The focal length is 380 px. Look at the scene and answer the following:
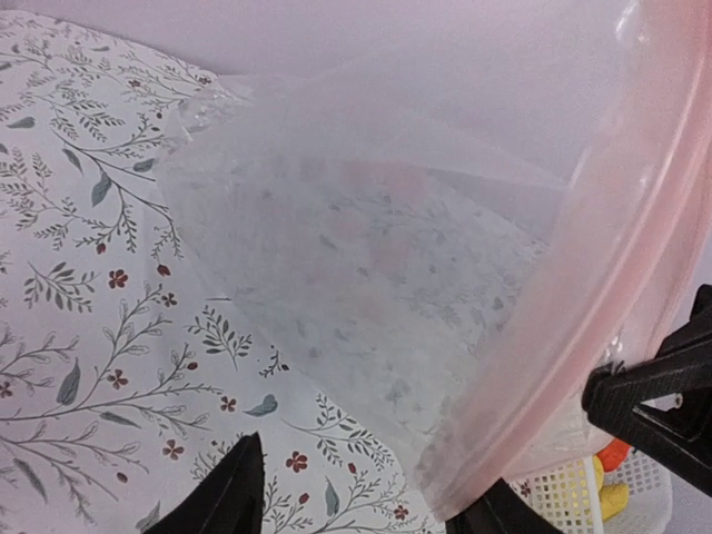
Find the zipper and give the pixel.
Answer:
[623,278]

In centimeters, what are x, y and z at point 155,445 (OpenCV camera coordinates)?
(-13.4, 12.5, 21.4)

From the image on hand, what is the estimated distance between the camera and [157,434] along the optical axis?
219 millimetres

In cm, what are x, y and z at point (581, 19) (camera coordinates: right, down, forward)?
(29.7, -31.5, 36.1)

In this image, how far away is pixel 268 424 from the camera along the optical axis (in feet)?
0.870

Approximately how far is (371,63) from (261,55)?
0.144 meters

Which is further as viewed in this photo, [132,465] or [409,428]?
[409,428]

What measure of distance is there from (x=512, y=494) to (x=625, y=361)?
0.067 meters

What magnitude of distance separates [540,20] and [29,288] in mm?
604

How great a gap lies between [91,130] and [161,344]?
0.234m

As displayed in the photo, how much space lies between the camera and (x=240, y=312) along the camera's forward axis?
30.3 cm

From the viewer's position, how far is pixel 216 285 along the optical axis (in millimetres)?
302

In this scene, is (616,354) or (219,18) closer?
(616,354)

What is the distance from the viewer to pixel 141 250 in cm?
28.1

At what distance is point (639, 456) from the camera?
38.8cm

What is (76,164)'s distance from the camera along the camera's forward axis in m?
0.281

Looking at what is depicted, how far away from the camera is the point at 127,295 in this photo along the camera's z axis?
0.257m

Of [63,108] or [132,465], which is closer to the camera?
[132,465]
